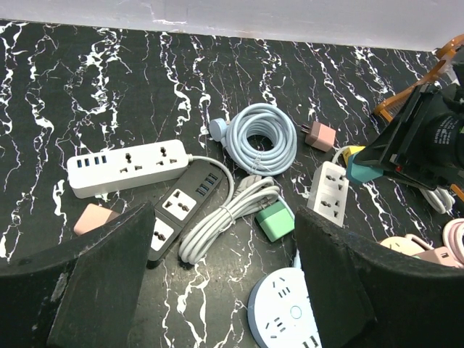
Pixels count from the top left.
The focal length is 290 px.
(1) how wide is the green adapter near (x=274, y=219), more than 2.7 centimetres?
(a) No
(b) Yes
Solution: b
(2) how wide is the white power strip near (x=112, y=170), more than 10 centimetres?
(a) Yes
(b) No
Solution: b
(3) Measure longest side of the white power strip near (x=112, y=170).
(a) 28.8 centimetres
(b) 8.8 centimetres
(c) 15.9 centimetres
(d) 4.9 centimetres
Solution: c
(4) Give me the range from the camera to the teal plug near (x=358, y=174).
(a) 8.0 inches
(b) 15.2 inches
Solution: b
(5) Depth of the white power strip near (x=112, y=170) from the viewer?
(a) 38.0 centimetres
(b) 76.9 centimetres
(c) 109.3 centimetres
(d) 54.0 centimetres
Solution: a
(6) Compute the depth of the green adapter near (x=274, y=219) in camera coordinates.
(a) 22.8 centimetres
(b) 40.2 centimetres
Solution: b
